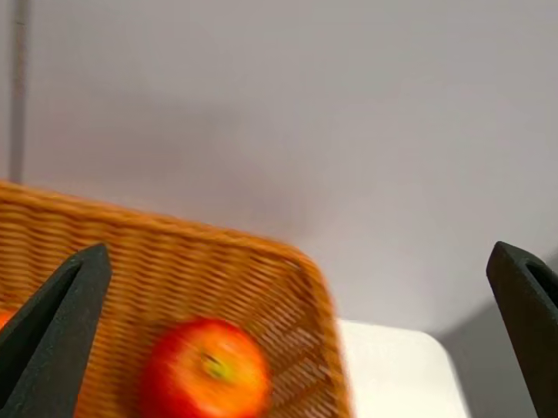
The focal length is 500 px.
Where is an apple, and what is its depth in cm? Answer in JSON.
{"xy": [204, 382], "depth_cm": 28.1}
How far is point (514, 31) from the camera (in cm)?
25.1
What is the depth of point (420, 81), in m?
0.271
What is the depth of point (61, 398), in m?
0.090
